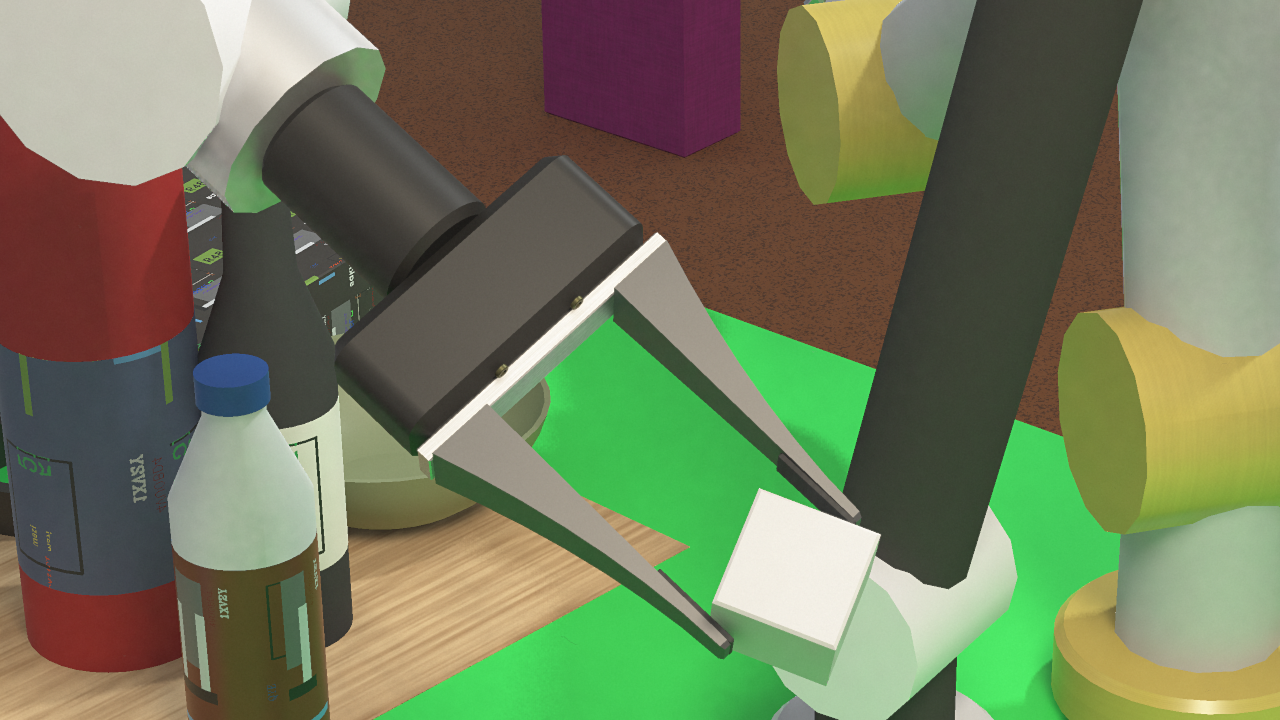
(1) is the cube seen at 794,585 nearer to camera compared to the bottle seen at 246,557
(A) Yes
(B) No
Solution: A
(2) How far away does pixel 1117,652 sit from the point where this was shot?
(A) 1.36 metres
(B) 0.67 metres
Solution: A
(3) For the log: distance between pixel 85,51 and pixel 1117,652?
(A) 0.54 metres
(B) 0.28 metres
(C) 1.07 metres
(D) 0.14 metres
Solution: A
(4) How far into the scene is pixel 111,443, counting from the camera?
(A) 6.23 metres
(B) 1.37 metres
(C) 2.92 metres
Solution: B
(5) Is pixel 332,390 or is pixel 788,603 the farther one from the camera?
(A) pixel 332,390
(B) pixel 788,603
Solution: A
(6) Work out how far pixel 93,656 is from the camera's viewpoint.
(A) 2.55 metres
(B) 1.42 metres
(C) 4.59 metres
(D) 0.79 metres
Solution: B
